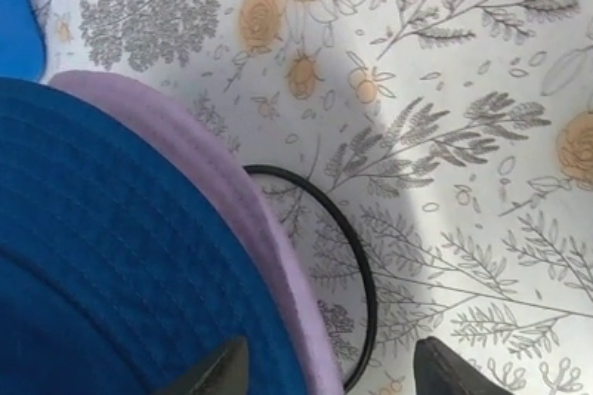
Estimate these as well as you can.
Suppose the image is mirrored across its horizontal midline. Is the navy hat near 56,274 then left or right of centre?
Answer:
Left
If the next step is backing off from the navy hat near 56,274, which way, right or left in the camera image, should the gripper head?
Answer:
Right
Scanning upward from the bottom edge of the image, which of the navy hat near 56,274 or the lavender hat near 148,113 do you hit first?
Answer:
The navy hat
If this picture were rotated 90 degrees clockwise, which of the navy hat near 56,274 or the lavender hat near 148,113 would be further left?
Answer:
The navy hat
